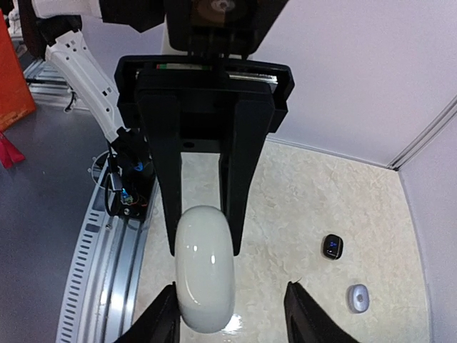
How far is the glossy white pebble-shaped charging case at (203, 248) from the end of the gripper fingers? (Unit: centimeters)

3 cm

